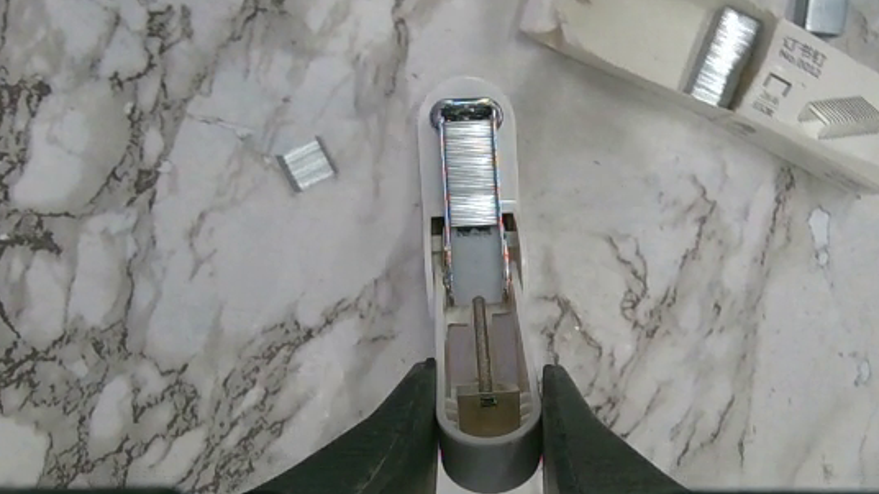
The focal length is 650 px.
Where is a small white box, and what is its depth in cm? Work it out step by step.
Position in the image: (612, 5)
Opposite edges: (702, 116), (755, 6)
Size in pixels = √((755 − 702)² + (116 − 6)²) = 122 px
Real size ≈ 3.4 cm
Depth = focal length × real size / size in pixels = 650 × 3.4 / 122 = 18.1 cm
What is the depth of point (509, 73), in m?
0.185
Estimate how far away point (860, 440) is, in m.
0.225
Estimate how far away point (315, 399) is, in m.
0.196
